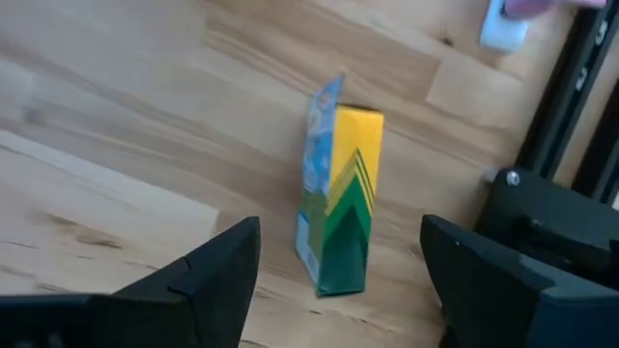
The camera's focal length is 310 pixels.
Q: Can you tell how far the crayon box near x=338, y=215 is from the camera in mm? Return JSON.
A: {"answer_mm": 159}
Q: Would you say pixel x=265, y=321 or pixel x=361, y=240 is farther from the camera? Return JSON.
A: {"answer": "pixel x=265, y=321"}
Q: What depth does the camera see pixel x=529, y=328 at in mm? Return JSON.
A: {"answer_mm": 60}
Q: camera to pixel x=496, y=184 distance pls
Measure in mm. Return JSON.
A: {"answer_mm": 226}
